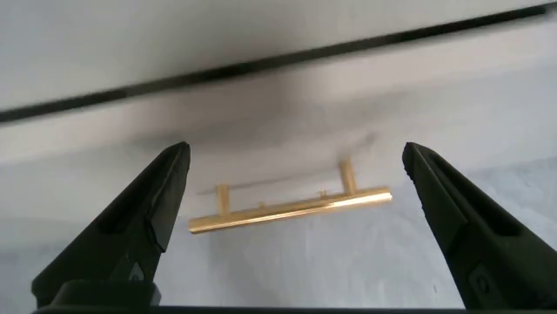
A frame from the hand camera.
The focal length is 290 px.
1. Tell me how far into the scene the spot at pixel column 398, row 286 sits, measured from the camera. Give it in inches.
About 22.3 in.
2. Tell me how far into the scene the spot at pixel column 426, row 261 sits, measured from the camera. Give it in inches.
About 22.7 in.
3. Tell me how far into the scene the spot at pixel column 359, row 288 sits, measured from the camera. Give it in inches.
About 22.3 in.
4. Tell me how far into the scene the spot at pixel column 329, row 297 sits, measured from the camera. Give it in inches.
About 22.5 in.
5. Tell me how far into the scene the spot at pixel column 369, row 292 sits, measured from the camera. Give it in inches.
About 22.4 in.
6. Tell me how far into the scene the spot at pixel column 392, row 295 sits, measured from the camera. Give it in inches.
About 22.2 in.
